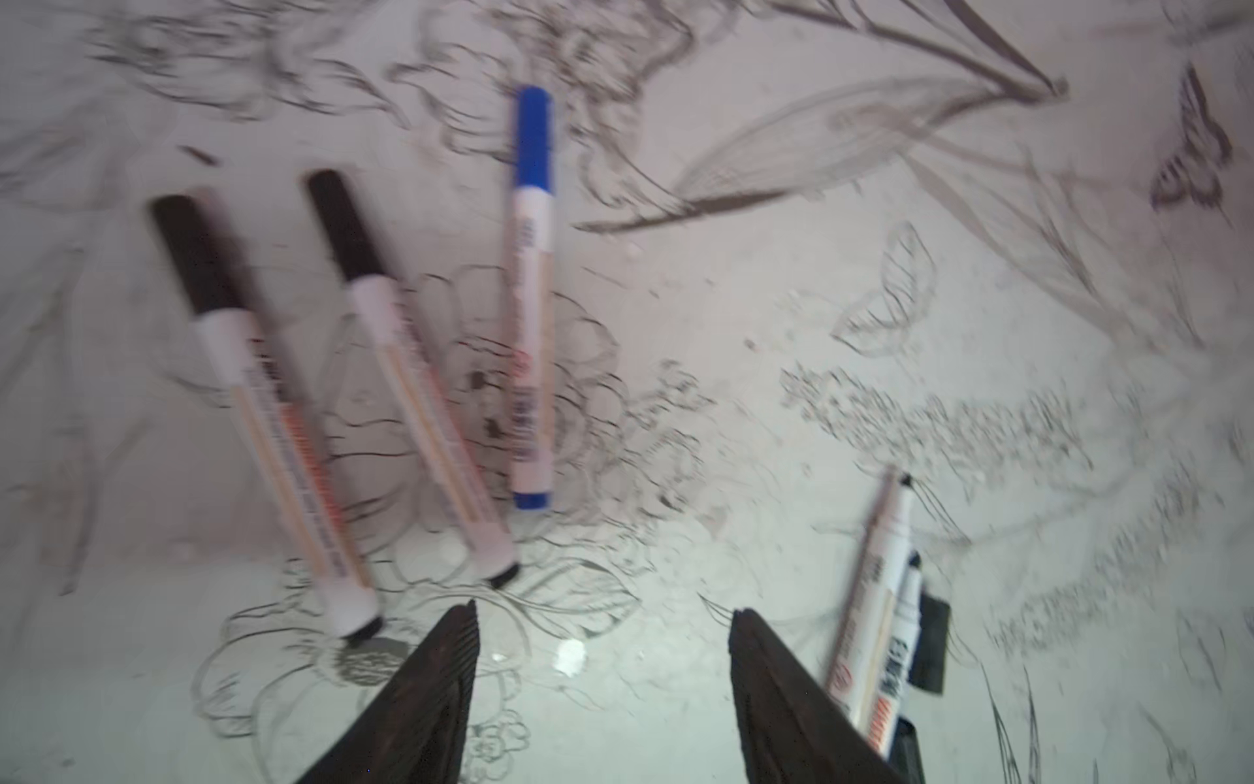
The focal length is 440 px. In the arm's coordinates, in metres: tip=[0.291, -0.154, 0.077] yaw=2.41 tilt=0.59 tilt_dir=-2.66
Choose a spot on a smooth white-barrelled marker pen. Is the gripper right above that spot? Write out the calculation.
Smooth white-barrelled marker pen: at (268, 415)
Spot straight below the gripper: (555, 550)
Gap right in the image ≈ -0.092 m
Gap up in the image ≈ 0.045 m
Image right, in the arm's axes = (cos(yaw), sin(yaw)) = (cos(2.41), sin(2.41)) = (-0.744, 0.668)
Image up, in the arm's axes = (-sin(yaw), cos(yaw)) = (-0.668, -0.744)
Move = gap right × image right + gap up × image up = -0.092 × (-0.744, 0.668) + 0.045 × (-0.668, -0.744) = (0.038, -0.095) m
New position = tip + move = (0.291, -0.154) + (0.038, -0.095) = (0.329, -0.249) m
Distance to move = √(0.038² + (-0.095)²) = 0.102 m
Lined up (within 0.02 m)? 0.102 ≥ 0.02, so no
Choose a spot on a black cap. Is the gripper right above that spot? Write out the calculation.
Black cap: at (180, 221)
Spot straight below the gripper: (555, 550)
Gap right in the image ≈ -0.116 m
Gap up in the image ≈ 0.100 m
Image right, in the arm's axes = (cos(yaw), sin(yaw)) = (cos(2.41), sin(2.41)) = (-0.744, 0.668)
Image up, in the arm's axes = (-sin(yaw), cos(yaw)) = (-0.668, -0.744)
Move = gap right × image right + gap up × image up = -0.116 × (-0.744, 0.668) + 0.100 × (-0.668, -0.744) = (0.020, -0.152) m
New position = tip + move = (0.291, -0.154) + (0.020, -0.152) = (0.311, -0.306) m
Distance to move = √(0.020² + (-0.152)²) = 0.153 m
Lined up (within 0.02 m)? 0.153 ≥ 0.02, so no
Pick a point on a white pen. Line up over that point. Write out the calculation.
White pen: at (885, 551)
Spot straight below the gripper: (555, 550)
Gap right in the image ≈ 0.133 m
Gap up in the image ≈ -0.006 m
Image right, in the arm's axes = (cos(yaw), sin(yaw)) = (cos(2.41), sin(2.41)) = (-0.744, 0.668)
Image up, in the arm's axes = (-sin(yaw), cos(yaw)) = (-0.668, -0.744)
Move = gap right × image right + gap up × image up = 0.133 × (-0.744, 0.668) + (-0.006) × (-0.668, -0.744) = (-0.095, 0.093) m
New position = tip + move = (0.291, -0.154) + (-0.095, 0.093) = (0.196, -0.061) m
Distance to move = √((-0.095)² + 0.093²) = 0.133 m
Already lined up (within 0.02 m)? 0.133 ≥ 0.02, so no
